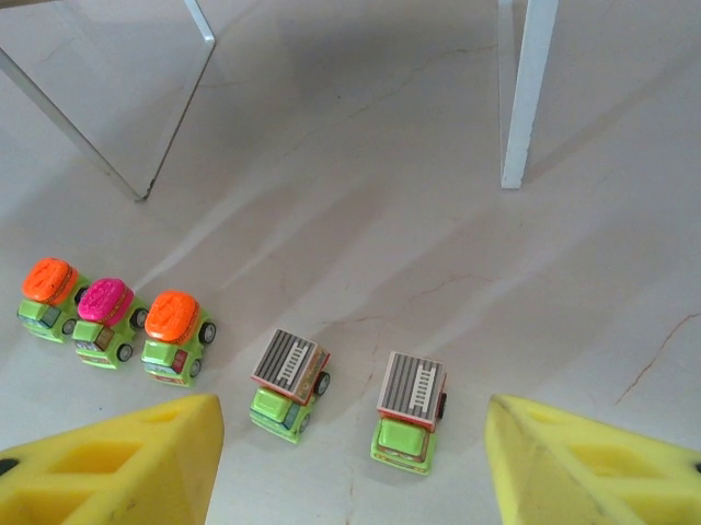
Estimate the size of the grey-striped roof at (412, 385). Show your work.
Real size ≈ 2.7 cm
Endpoints: (405, 416), (419, 358)
Size in pixels = √((419 − 405)² + (416 − 358)²) = 60 px
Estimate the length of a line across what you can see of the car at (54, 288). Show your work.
Real size ≈ 5.4 cm
Endpoints: (38, 336), (64, 261)
Size in pixels = √((64 − 38)² + (336 − 261)²) = 79 px
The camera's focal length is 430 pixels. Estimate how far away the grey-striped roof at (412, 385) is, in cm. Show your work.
Distance = focal length × real size / size in pixels = 430 × 2.7 / 60 = 19.4 cm
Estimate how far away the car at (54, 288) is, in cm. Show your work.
Distance = focal length × real size / size in pixels = 430 × 5.4 / 79 = 29.4 cm
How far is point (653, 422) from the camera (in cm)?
20.1
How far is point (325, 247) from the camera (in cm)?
28.6
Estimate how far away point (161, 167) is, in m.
0.358
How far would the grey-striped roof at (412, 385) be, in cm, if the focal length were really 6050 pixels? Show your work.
Distance = focal length × real size / size in pixels = 6050 × 2.7 / 60 = 272.3 cm
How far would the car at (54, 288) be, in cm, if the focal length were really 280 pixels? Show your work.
Distance = focal length × real size / size in pixels = 280 × 5.4 / 79 = 19.1 cm
